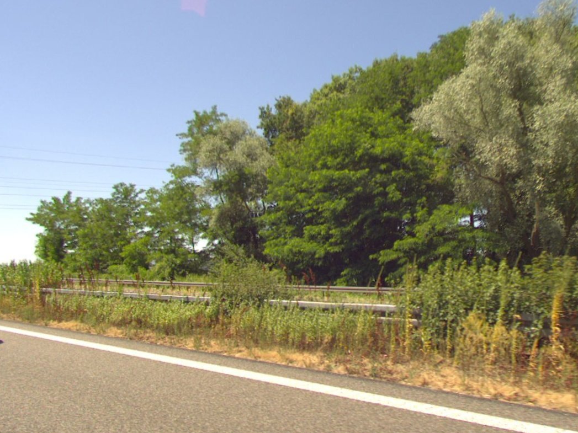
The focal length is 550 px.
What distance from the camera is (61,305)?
1497 centimetres

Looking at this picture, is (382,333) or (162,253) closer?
(382,333)

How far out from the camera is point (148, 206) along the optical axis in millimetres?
55405

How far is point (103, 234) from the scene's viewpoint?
5736cm

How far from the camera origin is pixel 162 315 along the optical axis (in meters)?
11.5

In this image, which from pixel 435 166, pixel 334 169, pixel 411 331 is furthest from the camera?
pixel 334 169

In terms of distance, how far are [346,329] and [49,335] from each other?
6.69 m

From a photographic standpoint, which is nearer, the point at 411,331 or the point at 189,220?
the point at 411,331

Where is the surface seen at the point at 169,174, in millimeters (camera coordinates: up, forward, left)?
(4009, 55883, 11885)

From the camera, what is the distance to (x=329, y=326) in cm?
856

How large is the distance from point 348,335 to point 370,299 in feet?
3.41

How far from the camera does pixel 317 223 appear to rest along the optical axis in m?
41.5

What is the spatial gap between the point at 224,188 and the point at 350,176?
1516cm

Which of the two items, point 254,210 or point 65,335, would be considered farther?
point 254,210

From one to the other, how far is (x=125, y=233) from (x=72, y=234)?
11.4 metres

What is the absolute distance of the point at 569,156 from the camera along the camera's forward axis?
2883cm

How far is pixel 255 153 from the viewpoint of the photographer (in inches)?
2010

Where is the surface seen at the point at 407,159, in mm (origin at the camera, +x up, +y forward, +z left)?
(3577, 35868, -7688)

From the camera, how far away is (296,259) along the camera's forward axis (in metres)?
42.7

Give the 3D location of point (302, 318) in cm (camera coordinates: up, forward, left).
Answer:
(-172, 948, -24)

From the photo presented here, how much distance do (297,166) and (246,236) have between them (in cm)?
1214

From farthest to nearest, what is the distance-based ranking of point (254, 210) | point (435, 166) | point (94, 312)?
point (254, 210) → point (435, 166) → point (94, 312)

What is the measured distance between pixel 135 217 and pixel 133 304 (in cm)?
4717
